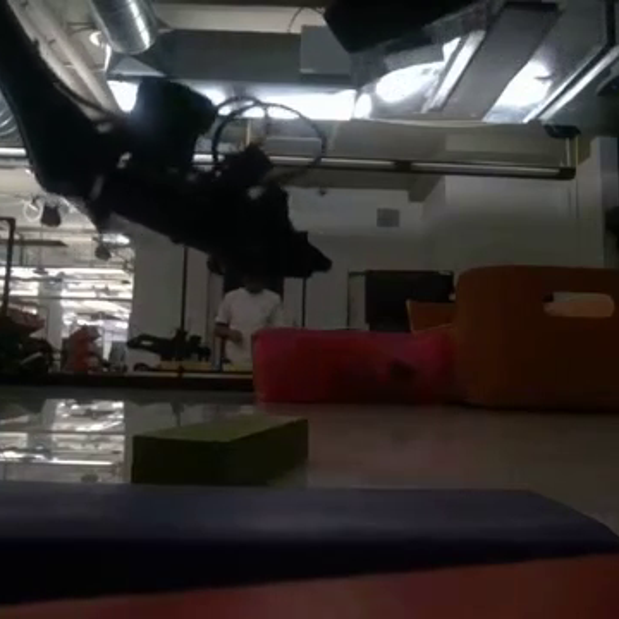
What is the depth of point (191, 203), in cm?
49.8
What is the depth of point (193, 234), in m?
0.507
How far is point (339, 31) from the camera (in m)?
0.127
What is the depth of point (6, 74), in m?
0.456
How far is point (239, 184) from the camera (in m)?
0.513
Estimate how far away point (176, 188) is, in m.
0.496
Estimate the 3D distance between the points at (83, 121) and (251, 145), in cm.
14.7
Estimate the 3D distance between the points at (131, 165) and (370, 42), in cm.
39.4
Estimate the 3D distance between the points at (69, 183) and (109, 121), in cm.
6.2
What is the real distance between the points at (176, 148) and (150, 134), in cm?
2.5
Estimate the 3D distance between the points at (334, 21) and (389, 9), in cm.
1.5
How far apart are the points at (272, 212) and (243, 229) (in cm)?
2.8
